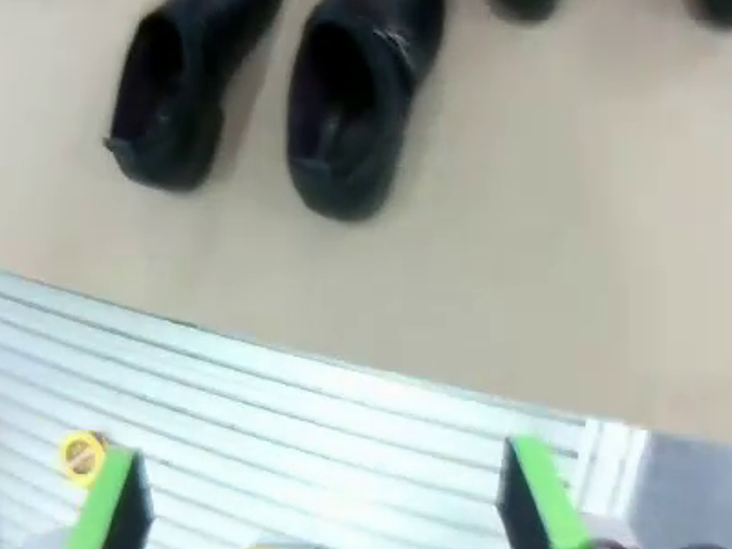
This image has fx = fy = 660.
Taking depth into account, what's the distance between the point at (74, 77) and the point at (430, 257), in millimeters? Roughly is fine.
=> About 379 mm.
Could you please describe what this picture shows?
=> The picture shows dark footwear on a beige surface beside a ridged, silvery-white panel, with bright green gripper fingertips and a small yellow round object near the lower edge.
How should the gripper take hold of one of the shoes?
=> Grasp it gently by the opening's rim.
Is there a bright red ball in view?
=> No, there is not.
Which is further off, the point at (242, 306) or the shoes at (361, 55)?
=> The point at (242, 306).
